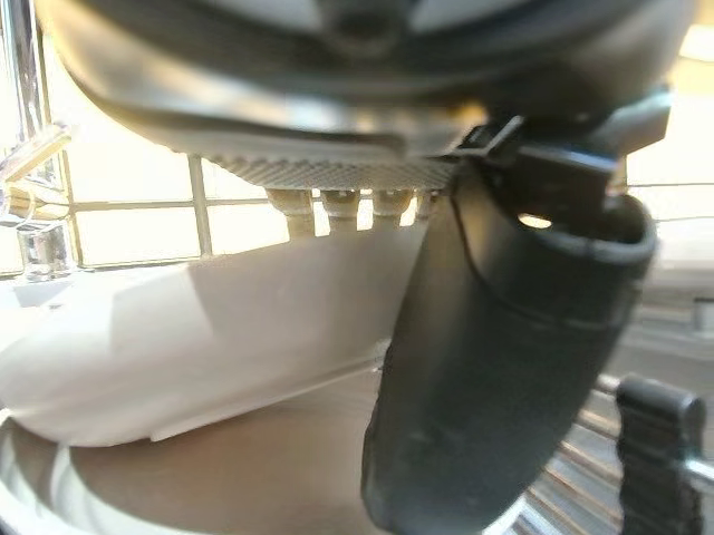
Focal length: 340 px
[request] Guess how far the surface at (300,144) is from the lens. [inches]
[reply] 2.5 in
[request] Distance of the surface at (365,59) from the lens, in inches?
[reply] 1.9 in
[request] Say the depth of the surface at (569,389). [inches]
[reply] 2.4 in
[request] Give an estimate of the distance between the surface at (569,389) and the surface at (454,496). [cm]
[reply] 3.4 cm
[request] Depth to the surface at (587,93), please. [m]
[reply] 0.049 m
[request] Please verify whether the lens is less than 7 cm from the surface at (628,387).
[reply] No
